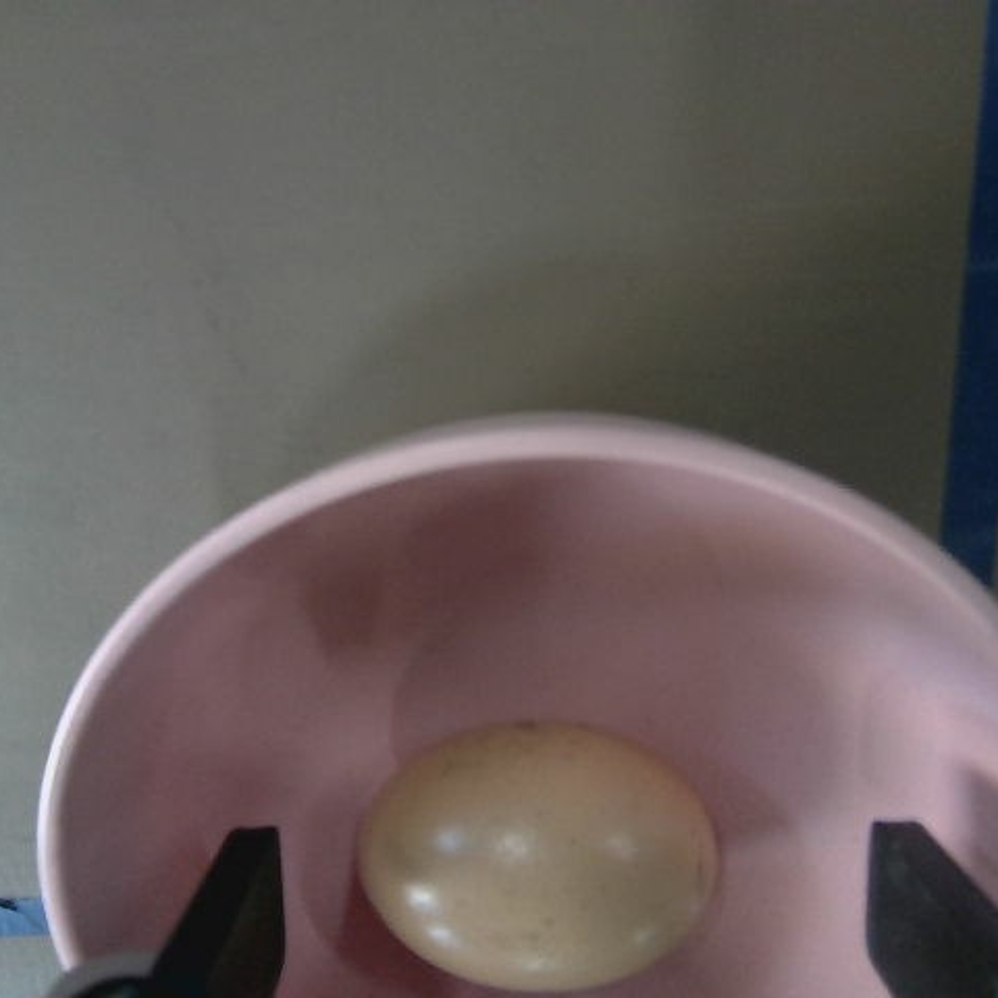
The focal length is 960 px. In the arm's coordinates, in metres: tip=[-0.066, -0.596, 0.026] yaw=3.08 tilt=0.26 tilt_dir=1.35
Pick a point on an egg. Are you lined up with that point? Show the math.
Egg: at (539, 847)
Going straight down, the gripper lands at: (568, 847)
Gap right in the picture ≈ -0.005 m
Gap up in the picture ≈ 0.008 m
Picture right, in the arm's axes = (cos(yaw), sin(yaw)) = (cos(3.08), sin(3.08)) = (-0.998, 0.062)
Picture up, in the arm's axes = (-sin(yaw), cos(yaw)) = (-0.062, -0.998)
Move = gap right × picture right + gap up × picture up = -0.005 × (-0.998, 0.062) + 0.008 × (-0.062, -0.998) = (0.004, -0.008) m
Goal = tip + move = (-0.066, -0.596) + (0.004, -0.008) = (-0.062, -0.604) m
Length of the move = √(0.004² + (-0.008)²) = 0.009 m
Lined up (within 0.02 m)? 0.009 < 0.02, so yes
